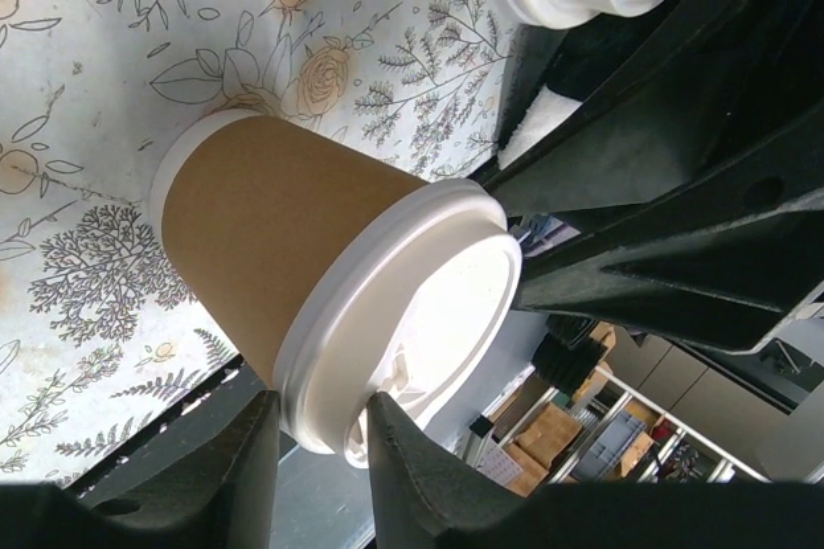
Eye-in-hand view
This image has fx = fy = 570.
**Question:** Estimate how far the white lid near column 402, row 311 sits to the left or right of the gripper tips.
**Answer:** Approximately 18 mm right.

